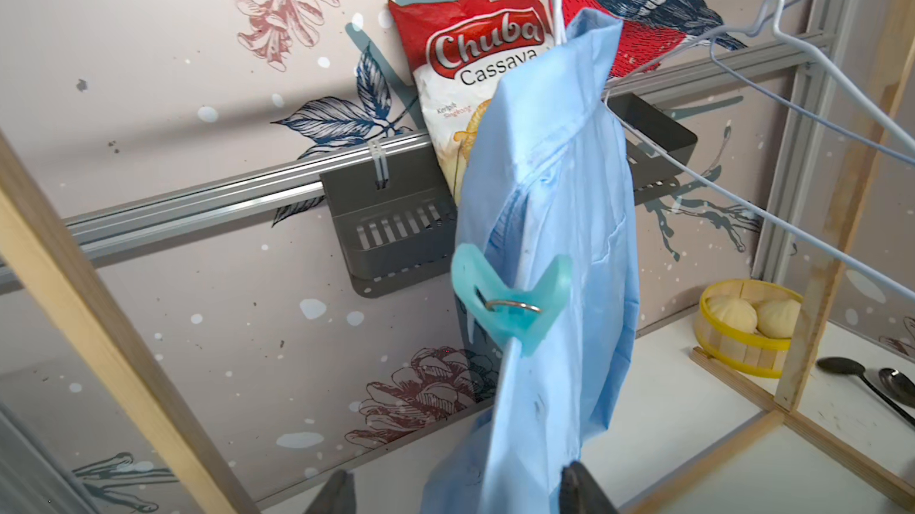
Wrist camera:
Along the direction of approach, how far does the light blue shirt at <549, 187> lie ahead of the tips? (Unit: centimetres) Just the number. 8.2
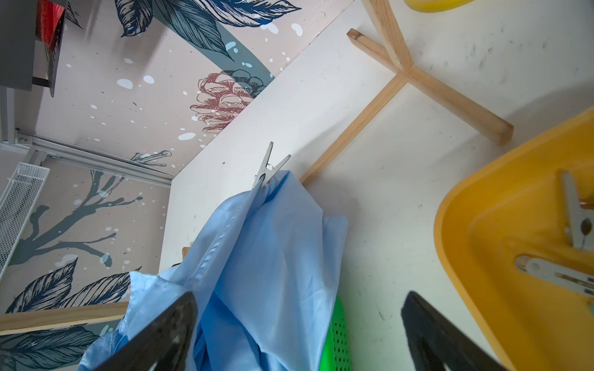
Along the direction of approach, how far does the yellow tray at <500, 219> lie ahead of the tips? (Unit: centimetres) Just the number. 9.1
